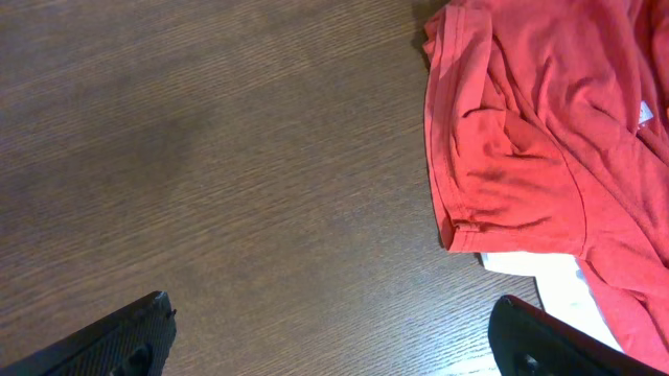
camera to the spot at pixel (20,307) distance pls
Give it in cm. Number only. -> 23.1
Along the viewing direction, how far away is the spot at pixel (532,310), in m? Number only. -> 0.080
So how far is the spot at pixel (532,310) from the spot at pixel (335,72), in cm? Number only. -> 23.5
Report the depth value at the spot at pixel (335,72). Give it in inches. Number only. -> 10.8
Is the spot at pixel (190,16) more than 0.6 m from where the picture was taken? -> No.
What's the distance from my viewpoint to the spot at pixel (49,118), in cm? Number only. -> 24.8
